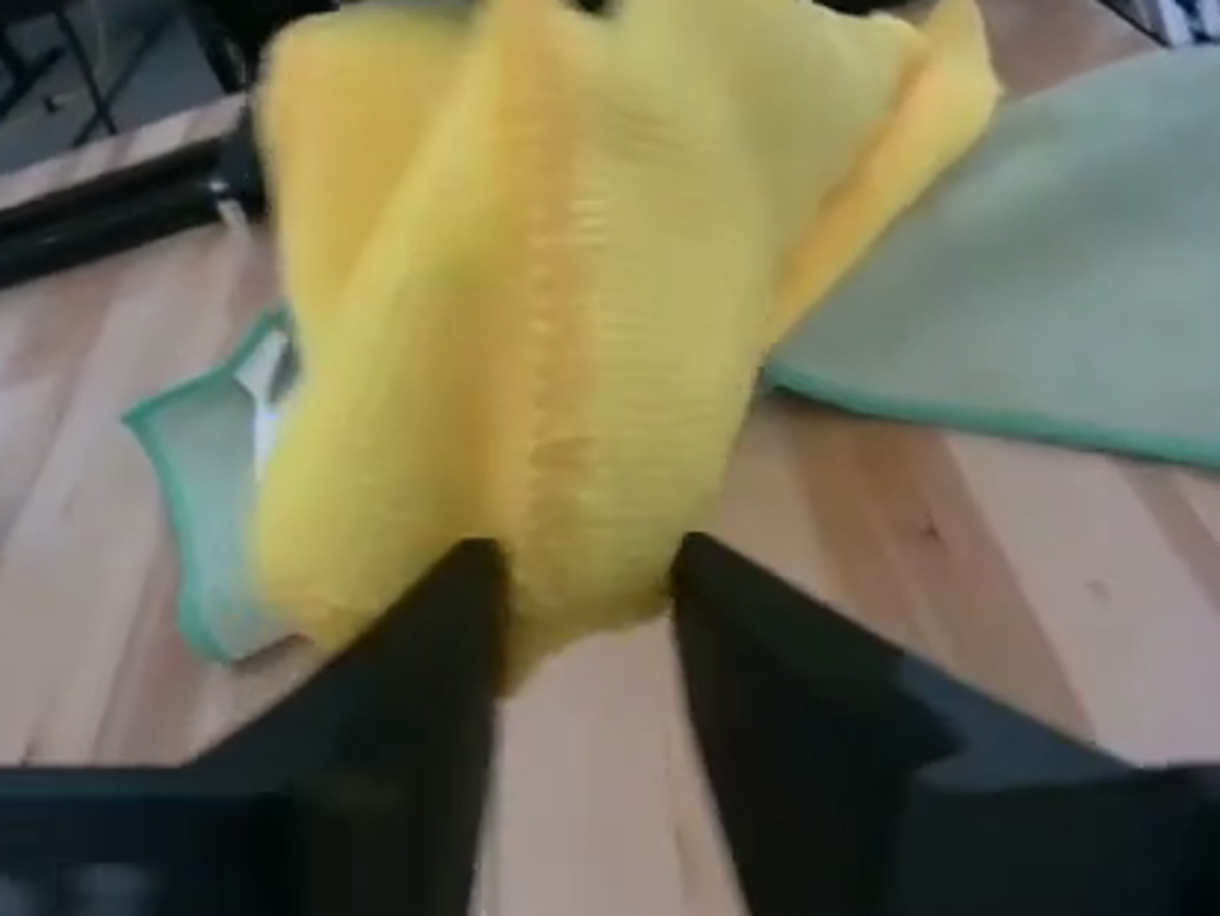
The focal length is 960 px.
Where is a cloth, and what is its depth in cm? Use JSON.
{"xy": [621, 175], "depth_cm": 9.8}
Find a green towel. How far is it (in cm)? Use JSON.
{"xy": [1050, 314], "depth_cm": 28.0}
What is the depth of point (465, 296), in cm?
9.9
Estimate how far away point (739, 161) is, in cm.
10.9
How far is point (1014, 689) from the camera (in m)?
0.210
